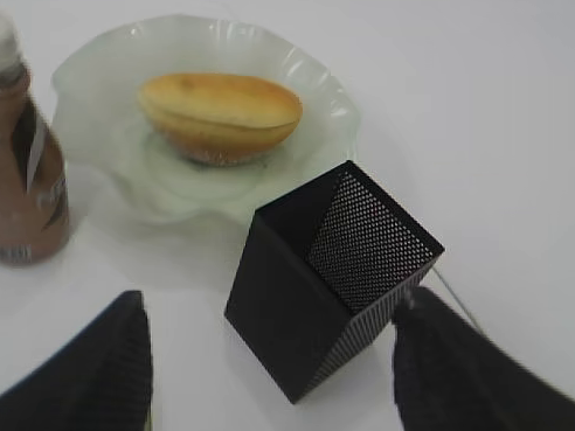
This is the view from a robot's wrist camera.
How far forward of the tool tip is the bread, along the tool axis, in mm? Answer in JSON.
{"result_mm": 286}
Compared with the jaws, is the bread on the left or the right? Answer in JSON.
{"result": "left"}
